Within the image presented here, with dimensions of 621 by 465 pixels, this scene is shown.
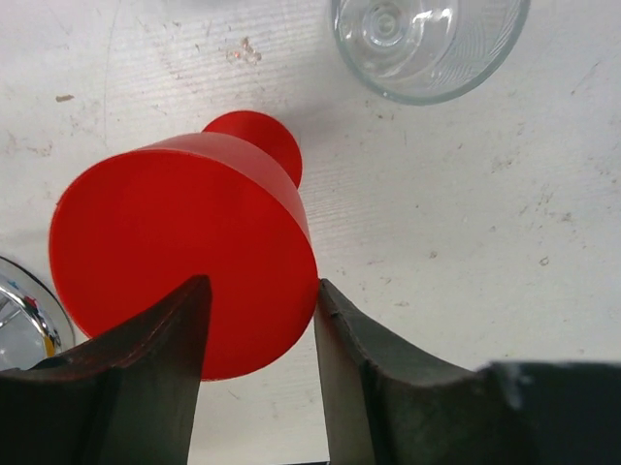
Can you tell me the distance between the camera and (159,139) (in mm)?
275

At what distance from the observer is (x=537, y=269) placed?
0.312 metres

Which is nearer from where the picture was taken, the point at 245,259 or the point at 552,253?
the point at 245,259

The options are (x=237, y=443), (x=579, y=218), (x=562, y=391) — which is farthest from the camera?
(x=237, y=443)

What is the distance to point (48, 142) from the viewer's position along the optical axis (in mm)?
274

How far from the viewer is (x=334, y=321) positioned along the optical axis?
10.2 cm

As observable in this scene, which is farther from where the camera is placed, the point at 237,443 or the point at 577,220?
the point at 237,443

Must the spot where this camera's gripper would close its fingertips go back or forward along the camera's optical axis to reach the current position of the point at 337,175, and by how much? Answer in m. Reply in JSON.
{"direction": "forward", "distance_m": 0.138}

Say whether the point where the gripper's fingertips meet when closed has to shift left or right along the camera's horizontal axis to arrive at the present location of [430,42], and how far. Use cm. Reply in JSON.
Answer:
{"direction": "right", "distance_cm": 6.5}

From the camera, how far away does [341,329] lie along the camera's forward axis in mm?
95

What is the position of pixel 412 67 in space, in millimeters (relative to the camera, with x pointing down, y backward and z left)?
(-63, -164, -39)

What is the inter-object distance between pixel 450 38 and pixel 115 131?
0.212m

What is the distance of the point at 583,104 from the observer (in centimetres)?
27.1

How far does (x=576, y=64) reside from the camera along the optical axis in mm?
263

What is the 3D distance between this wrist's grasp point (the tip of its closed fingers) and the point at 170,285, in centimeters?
3.2

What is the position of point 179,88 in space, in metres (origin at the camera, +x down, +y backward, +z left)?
(-0.092, -0.264, 0.085)

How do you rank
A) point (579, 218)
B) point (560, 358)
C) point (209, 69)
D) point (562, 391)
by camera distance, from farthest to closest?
point (560, 358) > point (579, 218) > point (209, 69) > point (562, 391)

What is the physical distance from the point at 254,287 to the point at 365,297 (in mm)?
200

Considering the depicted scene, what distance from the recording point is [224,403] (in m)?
0.358

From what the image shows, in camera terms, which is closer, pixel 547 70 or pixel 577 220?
pixel 547 70

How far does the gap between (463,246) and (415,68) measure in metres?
0.172

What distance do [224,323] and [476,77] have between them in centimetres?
12.6

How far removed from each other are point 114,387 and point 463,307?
30.1 centimetres

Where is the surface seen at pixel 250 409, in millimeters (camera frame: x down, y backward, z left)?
(154, -360, 52)

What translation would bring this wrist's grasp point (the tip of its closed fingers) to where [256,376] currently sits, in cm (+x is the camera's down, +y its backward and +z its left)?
(10.2, -19.9, 2.8)

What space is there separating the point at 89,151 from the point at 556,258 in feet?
1.098

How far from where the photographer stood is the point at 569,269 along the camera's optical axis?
0.312 meters
